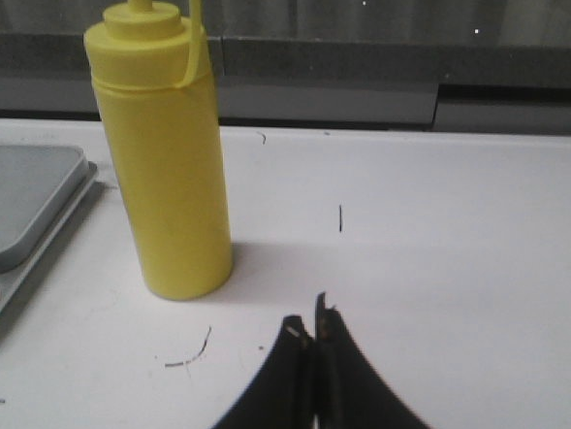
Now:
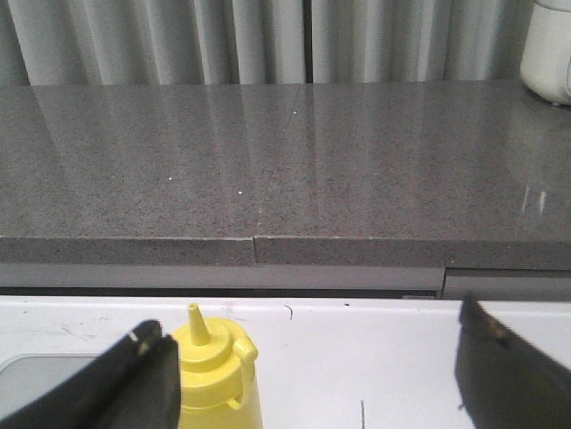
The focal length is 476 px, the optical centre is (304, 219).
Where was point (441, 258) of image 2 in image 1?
[435, 71]
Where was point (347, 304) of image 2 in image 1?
[327, 133]
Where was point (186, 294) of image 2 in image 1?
hidden
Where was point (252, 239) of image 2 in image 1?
[220, 39]
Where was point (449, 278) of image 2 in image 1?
[441, 105]
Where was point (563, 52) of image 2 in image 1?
out of view
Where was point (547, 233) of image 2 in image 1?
[554, 44]
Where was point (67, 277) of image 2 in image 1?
[5, 92]
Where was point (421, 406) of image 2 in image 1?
[406, 209]
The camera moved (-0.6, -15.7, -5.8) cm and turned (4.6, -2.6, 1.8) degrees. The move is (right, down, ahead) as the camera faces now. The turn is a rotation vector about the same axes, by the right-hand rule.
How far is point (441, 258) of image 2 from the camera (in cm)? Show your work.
In image 1: (435, 71)
Lens distortion: small
Without the rotation = (435, 71) rotated by (-4.6, 2.6, -1.8) degrees = (451, 106)
Disparity in y = 106 - 258 = -152 px
Pixels from centre = 106 - 219 = -113 px
Depth = (focal length × move down - pixels from centre × move ahead) / disparity = (476 × (-15.7) - (-113) × (-5.8)) / (-152) = (-7473.2 - 655.4) / (-152) = -8128.6 / (-152) = 53.5 cm
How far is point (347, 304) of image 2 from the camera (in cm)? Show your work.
In image 1: (327, 133)
Lens distortion: small
Without the rotation = (327, 133) rotated by (-4.6, 2.6, -1.8) degrees = (346, 171)
Disparity in y = 171 - 304 = -133 px
Pixels from centre = 171 - 219 = -48 px
Depth = (focal length × move down - pixels from centre × move ahead) / disparity = (476 × (-15.7) - (-48) × (-5.8)) / (-133) = (-7473.2 - 278.4) / (-133) = -7751.6 / (-133) = 58.3 cm
